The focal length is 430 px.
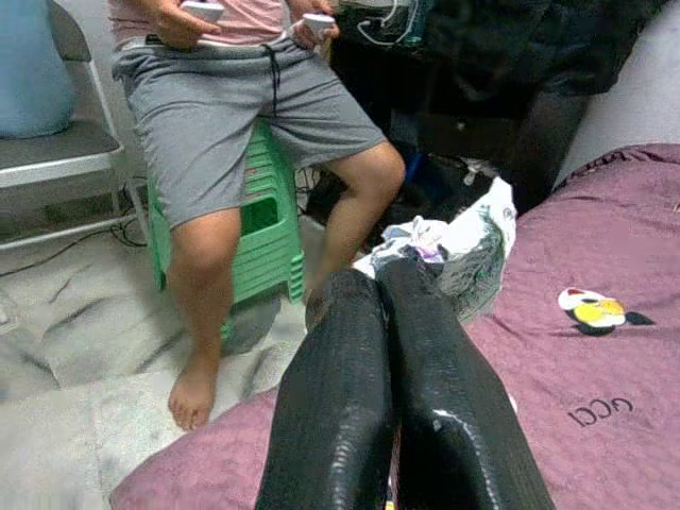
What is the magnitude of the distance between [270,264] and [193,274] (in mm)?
379

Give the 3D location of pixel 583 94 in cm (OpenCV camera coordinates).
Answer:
(54.2, -35.3, 94.8)

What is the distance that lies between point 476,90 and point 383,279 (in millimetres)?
1041

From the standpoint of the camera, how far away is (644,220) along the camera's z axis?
864 mm

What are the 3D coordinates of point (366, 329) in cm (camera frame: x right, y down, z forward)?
(0.4, 1.2, 6.9)

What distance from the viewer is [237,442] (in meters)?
0.451

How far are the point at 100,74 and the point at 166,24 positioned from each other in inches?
26.46

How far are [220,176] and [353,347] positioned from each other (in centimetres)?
70.3

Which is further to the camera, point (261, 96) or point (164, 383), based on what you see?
point (164, 383)

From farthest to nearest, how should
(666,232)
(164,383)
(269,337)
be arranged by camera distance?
(269,337)
(164,383)
(666,232)

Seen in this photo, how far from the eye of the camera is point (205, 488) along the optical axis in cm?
40.9

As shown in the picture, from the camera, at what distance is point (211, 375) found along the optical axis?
93.3 centimetres

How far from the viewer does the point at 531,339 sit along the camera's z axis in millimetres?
594

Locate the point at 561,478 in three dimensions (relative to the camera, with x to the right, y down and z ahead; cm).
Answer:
(21.9, 22.1, 42.4)

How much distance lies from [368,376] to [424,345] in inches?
0.42

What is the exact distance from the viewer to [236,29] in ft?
2.597

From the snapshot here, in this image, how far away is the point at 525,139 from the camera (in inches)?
40.03

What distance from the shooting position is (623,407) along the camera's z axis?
50.8 cm

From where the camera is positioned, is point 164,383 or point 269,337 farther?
point 269,337

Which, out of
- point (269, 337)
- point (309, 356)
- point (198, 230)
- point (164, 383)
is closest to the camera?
point (309, 356)

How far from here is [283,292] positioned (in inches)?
49.71

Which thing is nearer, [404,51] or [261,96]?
[261,96]

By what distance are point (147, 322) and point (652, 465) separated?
1.062m
